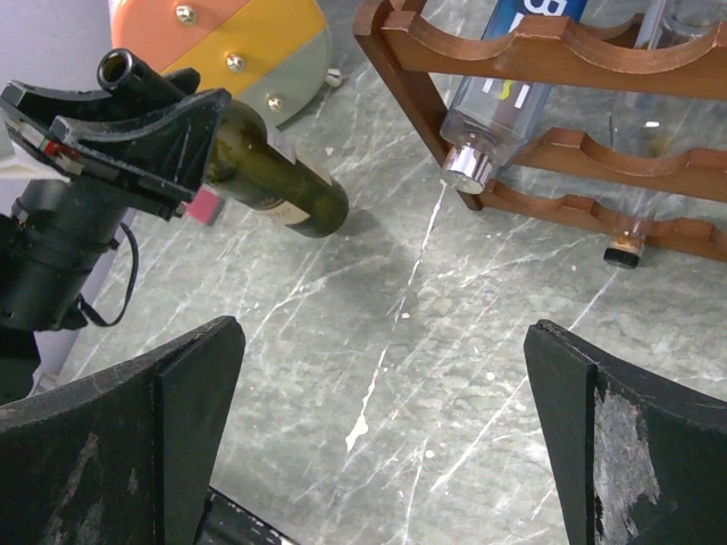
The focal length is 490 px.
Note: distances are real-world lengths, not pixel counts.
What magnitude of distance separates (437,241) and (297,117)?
1.004 ft

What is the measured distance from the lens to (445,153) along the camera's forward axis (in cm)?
42.6

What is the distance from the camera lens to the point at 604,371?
0.308 ft

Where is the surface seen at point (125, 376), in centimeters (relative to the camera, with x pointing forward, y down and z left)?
(10.0, 2.0, 4.7)

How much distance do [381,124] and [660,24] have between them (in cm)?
32.7

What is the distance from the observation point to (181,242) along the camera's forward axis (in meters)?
0.734

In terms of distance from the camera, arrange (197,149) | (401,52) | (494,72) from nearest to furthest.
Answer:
(494,72) < (401,52) < (197,149)

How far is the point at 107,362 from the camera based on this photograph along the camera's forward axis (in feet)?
2.379

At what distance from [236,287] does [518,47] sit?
48.4 cm

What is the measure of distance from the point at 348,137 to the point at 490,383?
1.199 ft

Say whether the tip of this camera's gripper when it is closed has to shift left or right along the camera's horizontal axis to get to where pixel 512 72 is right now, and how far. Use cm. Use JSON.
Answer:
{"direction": "right", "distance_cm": 8.3}

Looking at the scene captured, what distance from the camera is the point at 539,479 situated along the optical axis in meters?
0.417

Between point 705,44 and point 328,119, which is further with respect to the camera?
point 328,119

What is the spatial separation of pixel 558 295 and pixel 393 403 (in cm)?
19.6

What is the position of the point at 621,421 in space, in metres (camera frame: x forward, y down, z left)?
(0.081, 0.026, -0.044)

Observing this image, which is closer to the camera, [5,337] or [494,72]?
[494,72]

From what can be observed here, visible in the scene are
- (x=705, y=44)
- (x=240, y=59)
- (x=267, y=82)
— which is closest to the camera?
(x=705, y=44)

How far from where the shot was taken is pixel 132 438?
9.5cm

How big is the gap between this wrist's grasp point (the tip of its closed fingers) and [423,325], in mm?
371

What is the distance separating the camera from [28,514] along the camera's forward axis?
0.070 meters

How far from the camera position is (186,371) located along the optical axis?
0.116 m

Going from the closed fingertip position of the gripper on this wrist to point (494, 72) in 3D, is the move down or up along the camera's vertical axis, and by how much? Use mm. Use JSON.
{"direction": "up", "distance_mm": 140}

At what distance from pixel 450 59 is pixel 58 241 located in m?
0.270

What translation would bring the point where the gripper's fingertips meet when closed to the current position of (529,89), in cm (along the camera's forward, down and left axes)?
(18.0, -14.4, -10.9)

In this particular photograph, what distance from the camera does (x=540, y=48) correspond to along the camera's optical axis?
0.258 meters

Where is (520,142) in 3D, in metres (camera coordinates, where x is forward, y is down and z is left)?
(0.332, -0.090, -0.109)

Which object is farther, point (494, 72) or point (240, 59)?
point (240, 59)
